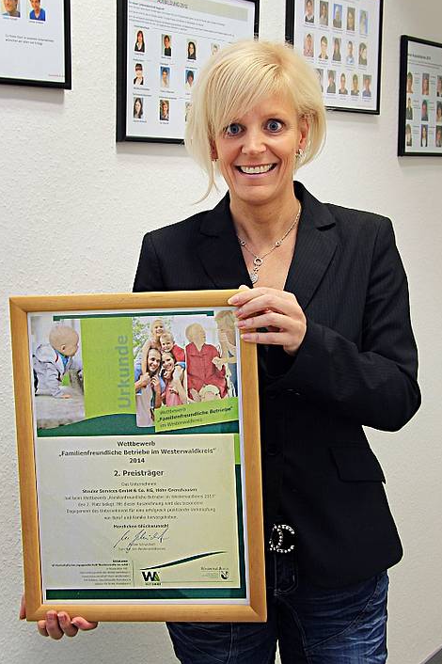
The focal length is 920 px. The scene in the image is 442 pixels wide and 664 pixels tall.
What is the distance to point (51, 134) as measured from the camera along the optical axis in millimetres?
1827

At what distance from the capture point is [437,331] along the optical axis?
3.09 meters

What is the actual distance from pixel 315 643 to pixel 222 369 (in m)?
0.53

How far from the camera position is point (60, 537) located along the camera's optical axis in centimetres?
146

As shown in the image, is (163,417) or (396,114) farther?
(396,114)

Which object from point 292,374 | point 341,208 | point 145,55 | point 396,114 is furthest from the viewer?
point 396,114

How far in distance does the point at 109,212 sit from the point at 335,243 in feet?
1.99

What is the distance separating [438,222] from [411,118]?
380mm

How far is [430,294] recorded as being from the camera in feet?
9.98

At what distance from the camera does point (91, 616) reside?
57.4 inches

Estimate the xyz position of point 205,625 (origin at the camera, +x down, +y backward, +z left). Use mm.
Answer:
(505, -1586, 27)

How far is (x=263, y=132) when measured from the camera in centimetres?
149

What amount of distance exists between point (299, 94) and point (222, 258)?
0.30 m

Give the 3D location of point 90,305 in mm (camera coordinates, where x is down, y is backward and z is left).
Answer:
(-41, -1405, 199)

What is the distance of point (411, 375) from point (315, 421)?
0.18m

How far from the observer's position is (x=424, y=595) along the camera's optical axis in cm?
315

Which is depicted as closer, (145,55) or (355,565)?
(355,565)

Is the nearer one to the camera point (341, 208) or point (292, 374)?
point (292, 374)

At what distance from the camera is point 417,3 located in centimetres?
288

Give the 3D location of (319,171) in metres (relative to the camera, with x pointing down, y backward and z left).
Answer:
(-0.45, -2.57, -0.27)

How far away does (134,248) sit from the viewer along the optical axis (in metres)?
2.04

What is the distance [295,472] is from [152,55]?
1.00 m

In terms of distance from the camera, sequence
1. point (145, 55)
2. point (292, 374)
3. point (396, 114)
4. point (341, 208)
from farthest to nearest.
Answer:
point (396, 114) → point (145, 55) → point (341, 208) → point (292, 374)
